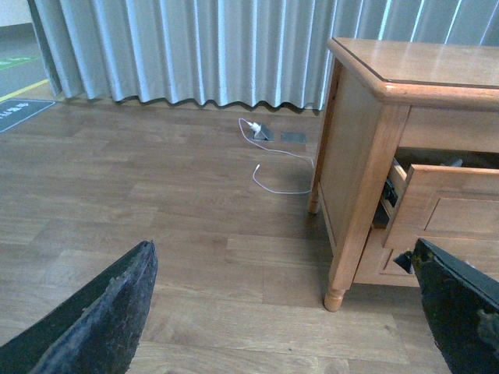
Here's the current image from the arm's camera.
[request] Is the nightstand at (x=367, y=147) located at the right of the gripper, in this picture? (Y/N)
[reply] Y
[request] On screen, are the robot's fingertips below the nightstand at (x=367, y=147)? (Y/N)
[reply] Y.
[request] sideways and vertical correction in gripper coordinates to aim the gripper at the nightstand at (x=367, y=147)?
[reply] Right 7 in; down 4 in.
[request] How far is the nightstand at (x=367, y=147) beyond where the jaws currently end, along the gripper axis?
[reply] 14 in.
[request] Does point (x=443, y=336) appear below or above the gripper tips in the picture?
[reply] Below.
